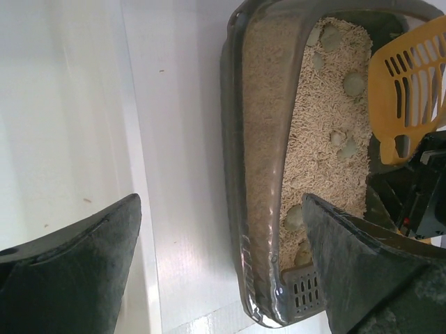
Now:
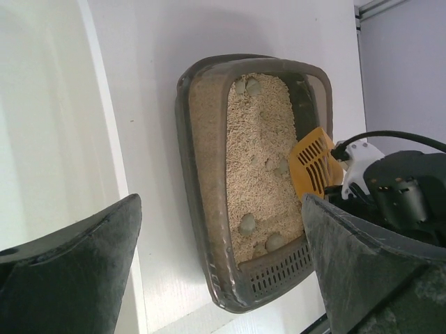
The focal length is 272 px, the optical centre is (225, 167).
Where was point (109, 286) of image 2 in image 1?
on the gripper
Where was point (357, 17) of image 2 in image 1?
out of view
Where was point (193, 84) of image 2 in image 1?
[252, 23]
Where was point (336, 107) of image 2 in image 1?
hidden
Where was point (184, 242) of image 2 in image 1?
[216, 232]
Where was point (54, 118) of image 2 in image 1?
[59, 60]
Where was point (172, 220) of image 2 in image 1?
[204, 204]
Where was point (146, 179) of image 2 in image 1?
[176, 151]
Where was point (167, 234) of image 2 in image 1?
[197, 220]
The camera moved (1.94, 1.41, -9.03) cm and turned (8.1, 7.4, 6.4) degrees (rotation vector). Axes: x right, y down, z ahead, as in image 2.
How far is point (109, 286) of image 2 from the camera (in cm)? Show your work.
Match in image 1: it moves with the camera, so can't triangulate
Depth by eye ≈ 10.7 cm
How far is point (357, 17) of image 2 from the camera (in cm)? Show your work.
Match in image 1: out of view, so can't triangulate
Depth by eye ≈ 71.4 cm
